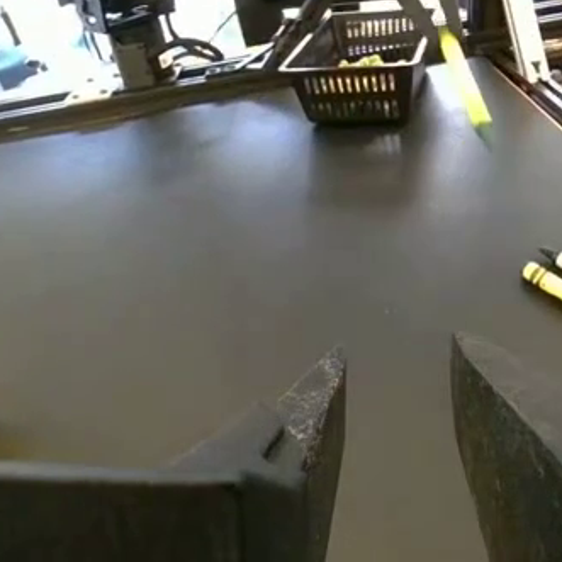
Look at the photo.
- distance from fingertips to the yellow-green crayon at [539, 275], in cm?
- Around 18.3 centimetres.
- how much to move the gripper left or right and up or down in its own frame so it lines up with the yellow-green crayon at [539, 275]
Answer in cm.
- 8.9 centimetres right, 4.3 centimetres down.
